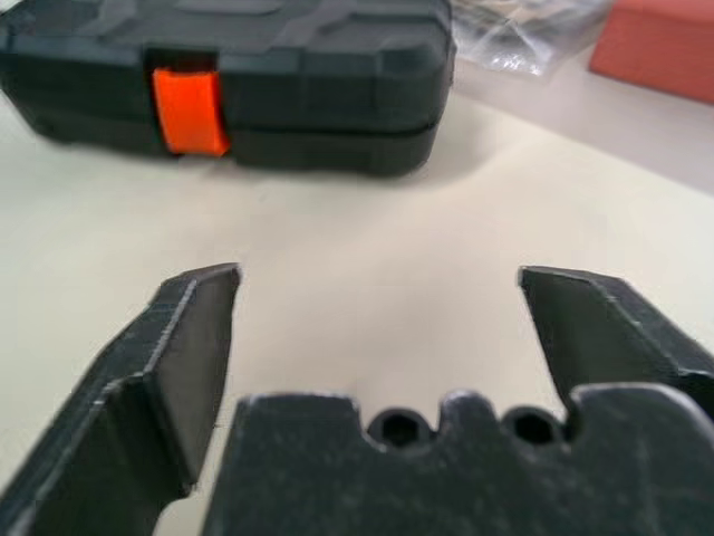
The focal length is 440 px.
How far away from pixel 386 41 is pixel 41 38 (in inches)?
6.11

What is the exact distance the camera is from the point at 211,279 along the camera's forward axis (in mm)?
86

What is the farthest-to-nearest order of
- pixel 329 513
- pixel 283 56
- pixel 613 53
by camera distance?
pixel 613 53
pixel 283 56
pixel 329 513

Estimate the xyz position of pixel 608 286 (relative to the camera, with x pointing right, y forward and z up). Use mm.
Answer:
(45, 77, -4)

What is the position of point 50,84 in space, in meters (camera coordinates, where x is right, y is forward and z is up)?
(-0.140, 0.203, 0.083)

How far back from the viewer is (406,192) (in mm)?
220

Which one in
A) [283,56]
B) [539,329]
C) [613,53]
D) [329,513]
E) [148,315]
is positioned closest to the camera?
[329,513]

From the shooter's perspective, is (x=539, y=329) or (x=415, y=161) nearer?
(x=539, y=329)

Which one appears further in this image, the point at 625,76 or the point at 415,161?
the point at 625,76

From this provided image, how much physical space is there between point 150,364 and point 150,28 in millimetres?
196

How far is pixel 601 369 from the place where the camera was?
0.234 ft

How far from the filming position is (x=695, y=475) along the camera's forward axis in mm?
46

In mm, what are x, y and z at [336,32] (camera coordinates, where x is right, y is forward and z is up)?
(-7, 200, 105)

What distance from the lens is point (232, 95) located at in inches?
7.64

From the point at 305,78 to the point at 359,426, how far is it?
16.8 centimetres

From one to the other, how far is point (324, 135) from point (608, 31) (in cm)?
23.5

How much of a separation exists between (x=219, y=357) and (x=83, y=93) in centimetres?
18.2

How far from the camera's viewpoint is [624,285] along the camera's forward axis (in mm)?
79

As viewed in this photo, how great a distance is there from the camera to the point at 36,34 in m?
0.199

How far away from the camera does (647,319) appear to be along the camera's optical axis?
68 mm

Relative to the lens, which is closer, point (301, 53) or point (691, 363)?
point (691, 363)

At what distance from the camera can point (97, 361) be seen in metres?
0.063

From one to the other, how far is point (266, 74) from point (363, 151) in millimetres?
54
